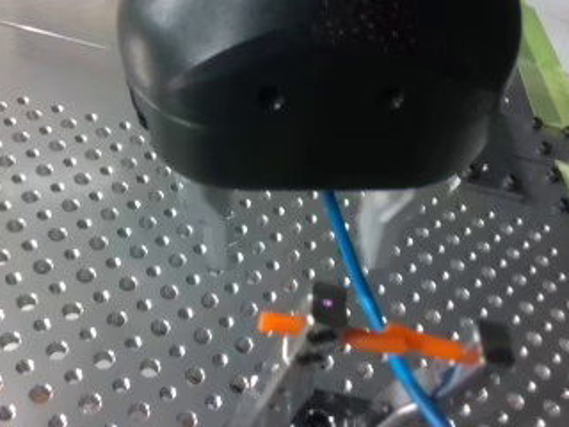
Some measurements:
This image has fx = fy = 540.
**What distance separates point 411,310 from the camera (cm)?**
~29.2 centimeters

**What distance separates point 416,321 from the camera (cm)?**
~28.8 centimeters

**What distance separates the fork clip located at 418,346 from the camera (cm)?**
~8.4 centimeters

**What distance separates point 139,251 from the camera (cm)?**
~27.3 centimeters

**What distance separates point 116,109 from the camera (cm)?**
~33.3 centimeters

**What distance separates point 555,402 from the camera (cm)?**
~27.9 centimeters

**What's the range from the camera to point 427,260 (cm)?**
~32.4 centimeters

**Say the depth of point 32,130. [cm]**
~30.3 centimeters

